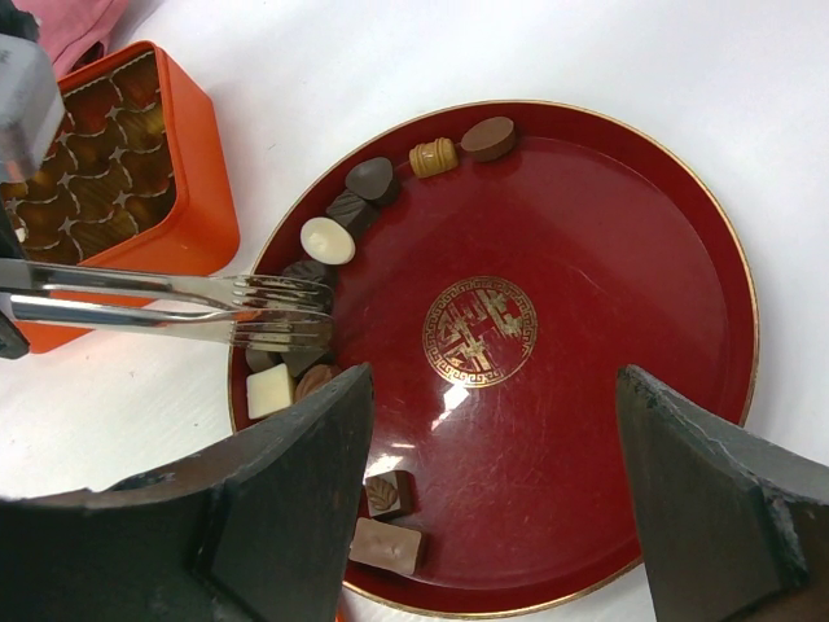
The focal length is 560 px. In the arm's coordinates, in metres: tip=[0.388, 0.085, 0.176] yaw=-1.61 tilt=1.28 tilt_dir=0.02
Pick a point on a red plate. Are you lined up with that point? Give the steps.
Red plate: pixel (544, 271)
Spot straight below the gripper: (552, 458)
Gap right in the picture ≈ -0.001 m
Gap up in the picture ≈ 0.110 m
Picture right, in the arm's axes = (cos(yaw), sin(yaw)) = (cos(-1.61), sin(-1.61)) = (-0.039, -0.999)
Picture up, in the arm's axes = (-sin(yaw), cos(yaw)) = (0.999, -0.039)
Move = gap right * picture right + gap up * picture up = -0.001 * (-0.039, -0.999) + 0.110 * (0.999, -0.039) = (0.110, -0.003) m
New position = tip + move = (0.388, 0.085) + (0.110, -0.003) = (0.498, 0.082) m
Length of the move = sqrt(0.110^2 + (-0.003)^2) = 0.110 m
Lined up (within 0.02 m)? 0.110 >= 0.02, so no
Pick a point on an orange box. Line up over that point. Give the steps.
Orange box: pixel (124, 206)
Spot straight below the gripper: (552, 458)
Gap right in the picture ≈ -0.279 m
Gap up in the picture ≈ 0.166 m
Picture right, in the arm's axes = (cos(yaw), sin(yaw)) = (cos(-1.61), sin(-1.61)) = (-0.039, -0.999)
Picture up, in the arm's axes = (-sin(yaw), cos(yaw)) = (0.999, -0.039)
Move = gap right * picture right + gap up * picture up = -0.279 * (-0.039, -0.999) + 0.166 * (0.999, -0.039) = (0.177, 0.272) m
New position = tip + move = (0.388, 0.085) + (0.177, 0.272) = (0.565, 0.357) m
Length of the move = sqrt(0.177^2 + 0.272^2) = 0.325 m
Already lined up (within 0.02 m)? 0.325 >= 0.02, so no
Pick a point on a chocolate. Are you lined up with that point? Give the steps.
Chocolate: pixel (369, 180)
Spot straight below the gripper: (552, 458)
Gap right in the picture ≈ -0.113 m
Gap up in the picture ≈ 0.180 m
Picture right, in the arm's axes = (cos(yaw), sin(yaw)) = (cos(-1.61), sin(-1.61)) = (-0.039, -0.999)
Picture up, in the arm's axes = (-sin(yaw), cos(yaw)) = (0.999, -0.039)
Move = gap right * picture right + gap up * picture up = -0.113 * (-0.039, -0.999) + 0.180 * (0.999, -0.039) = (0.184, 0.106) m
New position = tip + move = (0.388, 0.085) + (0.184, 0.106) = (0.572, 0.191) m
Length of the move = sqrt(0.184^2 + 0.106^2) = 0.212 m
Lined up (within 0.02 m)? 0.212 >= 0.02, so no
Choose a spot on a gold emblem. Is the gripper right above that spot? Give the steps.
Gold emblem: pixel (479, 320)
Spot straight below the gripper: (552, 458)
Gap right in the picture ≈ -0.041 m
Gap up in the picture ≈ 0.081 m
Picture right, in the arm's axes = (cos(yaw), sin(yaw)) = (cos(-1.61), sin(-1.61)) = (-0.039, -0.999)
Picture up, in the arm's axes = (-sin(yaw), cos(yaw)) = (0.999, -0.039)
Move = gap right * picture right + gap up * picture up = -0.041 * (-0.039, -0.999) + 0.081 * (0.999, -0.039) = (0.083, 0.038) m
New position = tip + move = (0.388, 0.085) + (0.083, 0.038) = (0.471, 0.123) m
Length of the move = sqrt(0.083^2 + 0.038^2) = 0.091 m
Lined up (within 0.02 m)? 0.091 >= 0.02, so no
